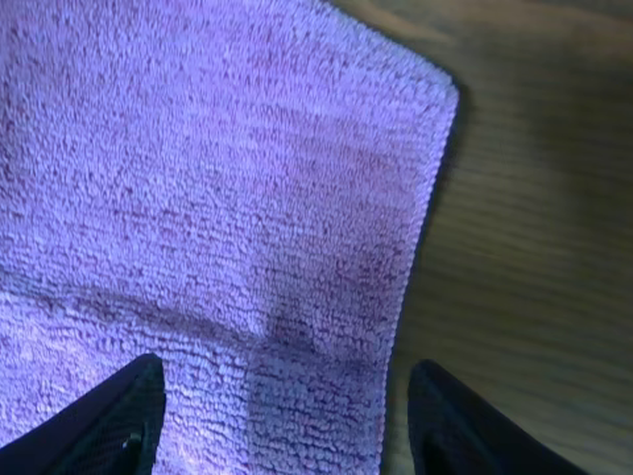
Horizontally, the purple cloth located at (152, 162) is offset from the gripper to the left.
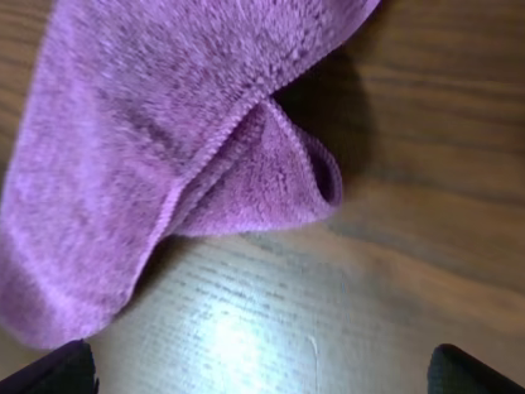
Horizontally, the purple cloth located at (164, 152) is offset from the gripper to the left.
